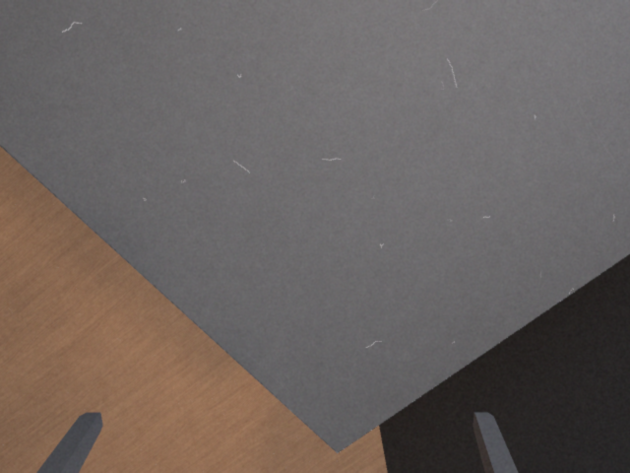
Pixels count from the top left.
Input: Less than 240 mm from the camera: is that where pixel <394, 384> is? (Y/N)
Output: N
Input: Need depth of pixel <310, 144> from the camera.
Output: 365 mm from the camera.
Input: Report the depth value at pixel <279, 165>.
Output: Estimated at 369 mm.
